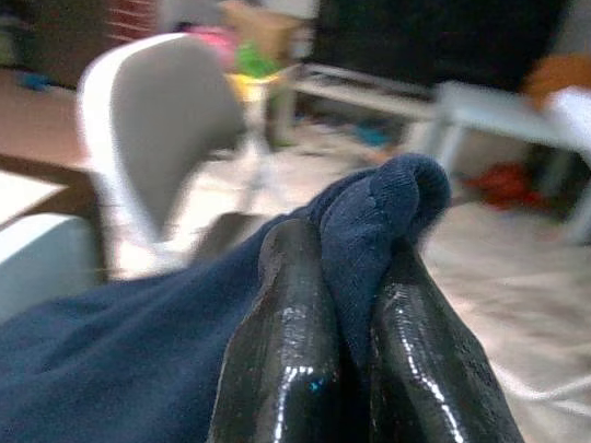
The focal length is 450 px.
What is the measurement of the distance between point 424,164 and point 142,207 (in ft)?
1.447

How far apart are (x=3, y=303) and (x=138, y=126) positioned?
0.816 feet

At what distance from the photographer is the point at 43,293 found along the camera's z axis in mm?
407

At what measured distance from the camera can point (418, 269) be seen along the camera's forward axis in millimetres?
69

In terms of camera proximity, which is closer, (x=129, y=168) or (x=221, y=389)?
(x=221, y=389)

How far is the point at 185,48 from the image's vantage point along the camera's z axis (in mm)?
711

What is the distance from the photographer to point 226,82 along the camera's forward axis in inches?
31.96

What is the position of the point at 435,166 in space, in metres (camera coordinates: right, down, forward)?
(0.026, -0.010, 0.080)

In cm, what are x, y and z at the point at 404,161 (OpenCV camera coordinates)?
(1.9, -1.1, 7.7)

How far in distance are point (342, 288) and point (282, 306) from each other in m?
0.010

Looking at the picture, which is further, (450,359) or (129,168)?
(129,168)

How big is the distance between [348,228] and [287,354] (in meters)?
0.024

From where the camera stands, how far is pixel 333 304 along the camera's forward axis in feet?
0.218

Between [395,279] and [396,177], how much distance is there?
1.8cm

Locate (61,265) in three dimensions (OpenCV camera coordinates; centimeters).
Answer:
(-22.5, 4.2, 42.9)

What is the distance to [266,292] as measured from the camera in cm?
6.7

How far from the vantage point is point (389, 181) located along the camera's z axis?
73 mm

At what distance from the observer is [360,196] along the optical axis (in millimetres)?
75

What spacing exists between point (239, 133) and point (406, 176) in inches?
30.73

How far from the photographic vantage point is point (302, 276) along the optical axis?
0.068 metres
